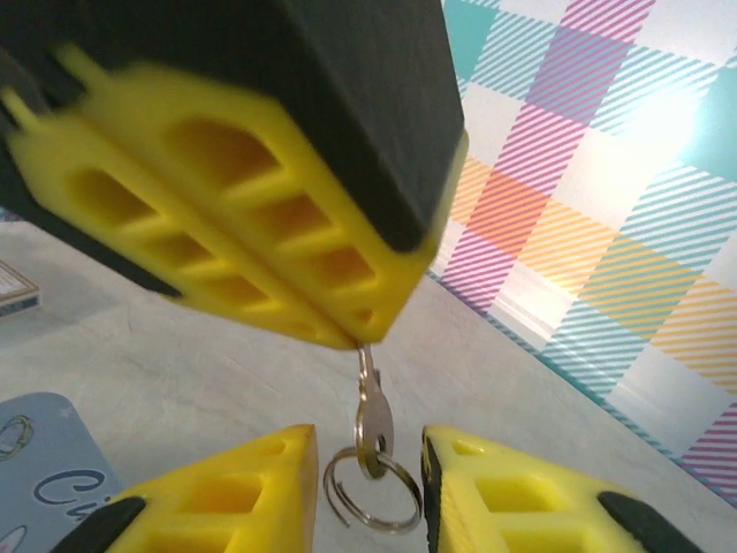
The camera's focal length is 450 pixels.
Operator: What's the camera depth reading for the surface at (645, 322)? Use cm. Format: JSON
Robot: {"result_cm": 48.2}
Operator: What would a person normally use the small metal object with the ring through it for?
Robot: Opening a lock
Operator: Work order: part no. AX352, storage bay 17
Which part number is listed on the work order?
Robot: AX352
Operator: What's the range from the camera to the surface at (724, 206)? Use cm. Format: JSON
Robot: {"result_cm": 42.6}
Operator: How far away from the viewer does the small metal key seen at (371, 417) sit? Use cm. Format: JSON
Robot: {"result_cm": 8.8}
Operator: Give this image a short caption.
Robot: Key held between yellow robot grippers
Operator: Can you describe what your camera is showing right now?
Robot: A small metal key on a ring hangs from yellow and black gripper fingers, while another pair of yellow fingers sits on either side of the ring, above a pale surface beside a colorful checked panel.
